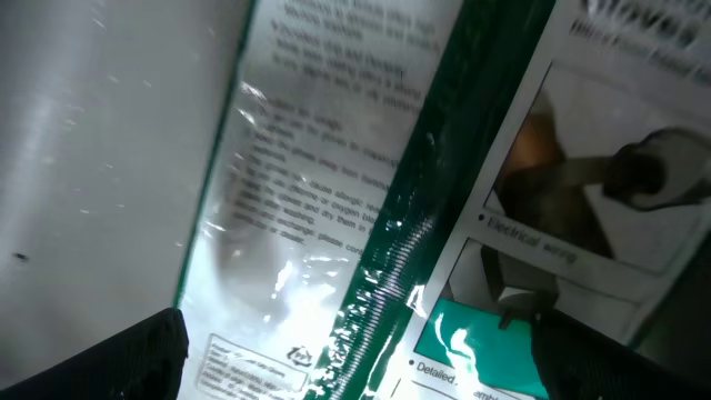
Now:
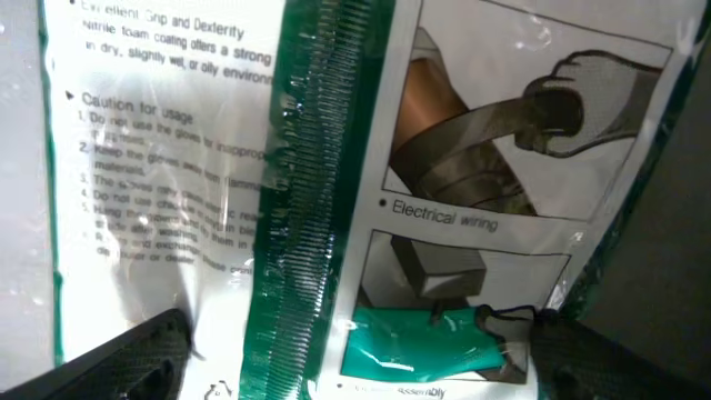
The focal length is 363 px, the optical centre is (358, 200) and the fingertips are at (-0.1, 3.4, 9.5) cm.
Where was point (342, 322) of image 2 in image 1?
[425, 308]
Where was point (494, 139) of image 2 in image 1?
[586, 185]
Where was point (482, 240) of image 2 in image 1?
[560, 268]
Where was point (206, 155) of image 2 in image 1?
[347, 155]
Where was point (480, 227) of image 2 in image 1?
[560, 256]
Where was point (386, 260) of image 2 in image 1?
[473, 265]
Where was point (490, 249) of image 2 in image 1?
[566, 278]
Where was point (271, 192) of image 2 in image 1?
[395, 193]
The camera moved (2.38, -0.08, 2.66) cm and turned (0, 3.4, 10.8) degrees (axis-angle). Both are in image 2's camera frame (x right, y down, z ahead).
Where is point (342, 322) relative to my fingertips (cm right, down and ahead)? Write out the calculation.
Match in image 1: (425, 308)
Lens distortion: small
Without the rotation = (425, 308) rotated by (0, -3.4, -10.8) degrees = (422, 295)
Shift in x = 422 - 342 = 80 px
Pixels from centre = 422 - 358 = 64 px
Depth = (focal length * move right - pixels from centre * move ahead) / shift = (363 * 2.38 - 64 * 2.66) / 80 = (863.94 - 170.24) / 80 = 693.7 / 80 = 8.7 cm
Right of the camera = (x - centre x) * depth / focal length = (342 - 358) * 8.7 / 363 = -0.4 cm
Down from the camera = (y - centre y) * depth / focal length = (322 - 200) * 8.7 / 363 = 2.9 cm
From the fingertips = (right, down, depth) - fingertips = (-0.4, 2.9, 8.7) - (-0.1, 3.4, 9.5) = (-0.3, -0.5, -0.8) cm
Would closing now pinch that exact spot? yes
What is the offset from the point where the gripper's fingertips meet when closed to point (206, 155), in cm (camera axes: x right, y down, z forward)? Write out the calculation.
Match in image 1: (347, 155)
Lens distortion: small
Without the rotation = (347, 155) rotated by (0, -3.4, -10.8) degrees = (317, 160)
Shift in x = 317 - 206 = 111 px
Pixels from centre = 317 - 358 = -41 px
Depth = (focal length * move right - pixels from centre * move ahead) / shift = (363 * 2.38 - (-41) * 2.66) / 111 = (863.94 - (-109.06)) / 111 = 973 / 111 = 8.8 cm
Right of the camera = (x - centre x) * depth / focal length = (206 - 358) * 8.8 / 363 = -3.7 cm
Down from the camera = (y - centre y) * depth / focal length = (155 - 200) * 8.8 / 363 = -1.1 cm
From the fingertips = (right, down, depth) - fingertips = (-3.7, -1.1, 8.8) - (-0.1, 3.4, 9.5) = (-3.6, -4.5, -0.7) cm
Would closing now pinch that exact spot? no
